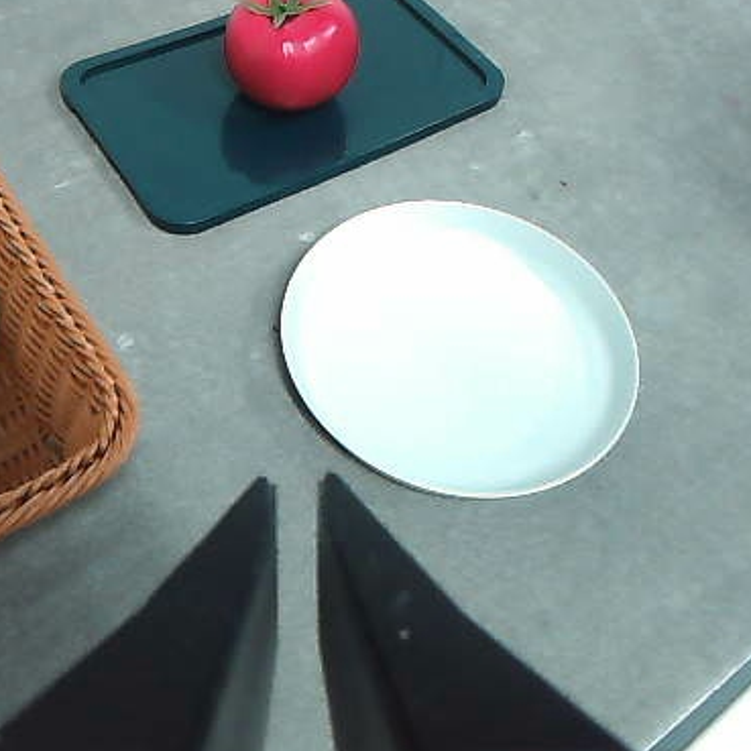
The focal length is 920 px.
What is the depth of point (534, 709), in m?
0.072
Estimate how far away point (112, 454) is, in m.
0.378
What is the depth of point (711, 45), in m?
0.678
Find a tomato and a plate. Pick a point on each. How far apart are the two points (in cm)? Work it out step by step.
Tomato: at (290, 47), depth ≈ 54.9 cm
Plate: at (456, 347), depth ≈ 49.3 cm
Difference in the image plane ≈ 19.6 cm
Depth difference = 54.9 - 49.3 = 5.6 cm
Straight-line distance = sqrt(difference in the image plane^2 + depth difference^2) = sqrt(19.6^2 + 5.6^2) = 20.4 cm
